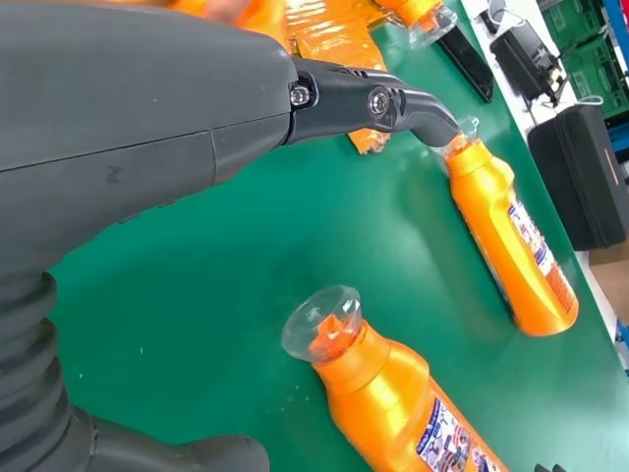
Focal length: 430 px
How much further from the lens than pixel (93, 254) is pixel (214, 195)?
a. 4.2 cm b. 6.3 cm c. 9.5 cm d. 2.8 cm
b. 6.3 cm

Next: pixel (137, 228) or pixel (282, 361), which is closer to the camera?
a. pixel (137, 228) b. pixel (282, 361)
a. pixel (137, 228)

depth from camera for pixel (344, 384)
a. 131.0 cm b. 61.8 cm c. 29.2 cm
c. 29.2 cm

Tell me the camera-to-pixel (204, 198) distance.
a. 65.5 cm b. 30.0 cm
b. 30.0 cm

